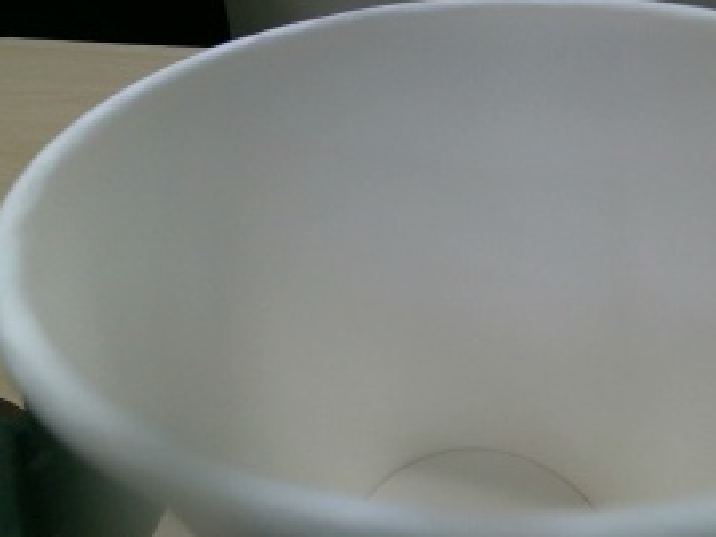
How do the spot at pixel x=129, y=70 and the spot at pixel x=479, y=402 compare, which is closer to the camera? Return JSON. -> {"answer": "spot at pixel x=479, y=402"}
Which is closest to the camera between the spot at pixel x=340, y=1 and the spot at pixel x=442, y=412? Return JSON. -> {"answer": "spot at pixel x=442, y=412"}
What distance separates the spot at pixel x=28, y=105 from the camera, in centimetres? Return JSON. -> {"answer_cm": 40.5}
Which has the larger distance to the camera, the spot at pixel x=244, y=14 or the spot at pixel x=458, y=276? Return JSON. -> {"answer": "spot at pixel x=244, y=14"}
Estimate the distance that separates the spot at pixel x=28, y=105 and the spot at pixel x=340, y=1. In centimetres, please. Return JSON. -> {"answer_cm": 125.8}
What distance separates the spot at pixel x=129, y=70 from the spot at pixel x=479, y=402, in centimetres? Return JSON. -> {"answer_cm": 39.6}
Distance of the spot at pixel x=442, y=412 relative to the spot at pixel x=458, y=276, in centimetres? Return JSON. -> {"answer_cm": 4.2}
